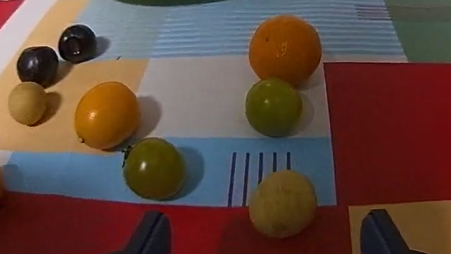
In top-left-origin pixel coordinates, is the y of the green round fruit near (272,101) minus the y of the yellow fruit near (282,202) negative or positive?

negative

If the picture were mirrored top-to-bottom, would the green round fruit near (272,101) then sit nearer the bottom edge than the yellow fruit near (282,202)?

yes

